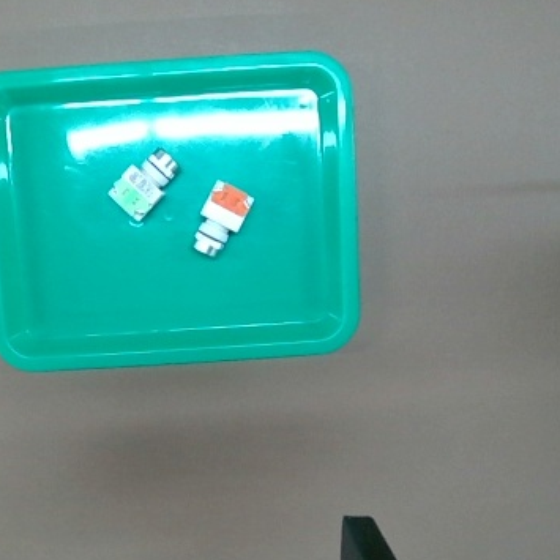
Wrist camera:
For a straight-on approach to the green tray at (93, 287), shift the end effector 0.09 meters to the left and 0.04 meters up.
The distance from the camera to the green tray comes out to 0.57 meters.
